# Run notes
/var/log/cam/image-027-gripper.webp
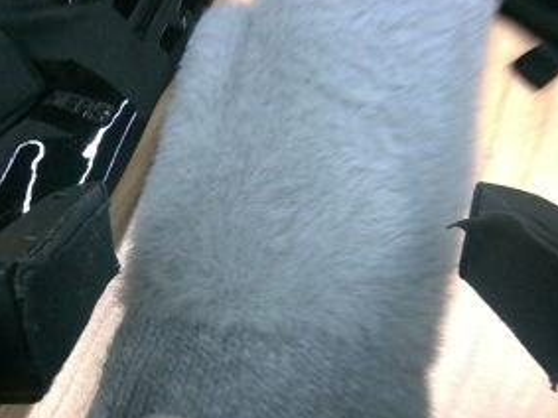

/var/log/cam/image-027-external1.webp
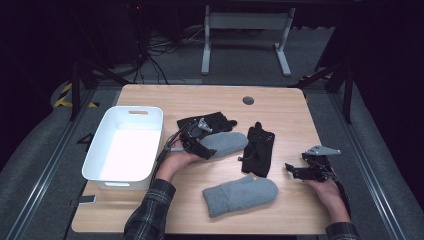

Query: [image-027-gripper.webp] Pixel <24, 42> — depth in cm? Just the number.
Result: 14.0
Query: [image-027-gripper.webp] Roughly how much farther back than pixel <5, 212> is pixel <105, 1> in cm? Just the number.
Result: 2.9
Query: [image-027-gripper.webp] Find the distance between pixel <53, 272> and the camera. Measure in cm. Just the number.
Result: 7.1
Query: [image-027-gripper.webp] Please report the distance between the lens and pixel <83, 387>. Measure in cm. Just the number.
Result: 12.1
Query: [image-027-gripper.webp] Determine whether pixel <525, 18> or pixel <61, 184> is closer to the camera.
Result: pixel <61, 184>
